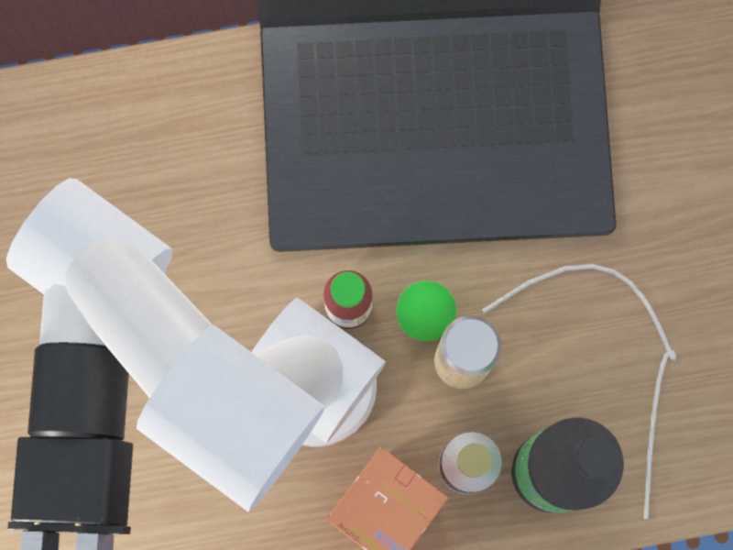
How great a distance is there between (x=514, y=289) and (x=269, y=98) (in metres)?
0.30

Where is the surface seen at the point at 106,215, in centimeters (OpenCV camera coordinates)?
(-19.5, -4.4, 119.7)

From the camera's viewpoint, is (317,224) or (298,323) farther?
(317,224)

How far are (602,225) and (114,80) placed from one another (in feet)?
1.63

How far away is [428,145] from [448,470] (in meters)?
0.32

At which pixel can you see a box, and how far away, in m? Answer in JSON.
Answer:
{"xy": [387, 505], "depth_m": 1.300}

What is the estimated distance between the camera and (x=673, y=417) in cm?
151.1

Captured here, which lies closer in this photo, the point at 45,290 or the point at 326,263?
the point at 45,290

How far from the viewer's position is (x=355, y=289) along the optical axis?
1.42 meters

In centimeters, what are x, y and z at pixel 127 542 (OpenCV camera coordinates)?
(-22.3, 25.0, 149.1)

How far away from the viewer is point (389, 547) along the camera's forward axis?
129.4cm

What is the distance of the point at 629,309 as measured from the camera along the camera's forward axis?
1.53 metres

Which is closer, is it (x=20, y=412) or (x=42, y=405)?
(x=42, y=405)

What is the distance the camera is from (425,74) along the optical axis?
1551 mm

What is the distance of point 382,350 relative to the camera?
152.1 cm

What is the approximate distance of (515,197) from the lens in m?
1.53

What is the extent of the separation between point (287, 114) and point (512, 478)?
411mm

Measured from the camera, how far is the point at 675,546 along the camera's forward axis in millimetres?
2153
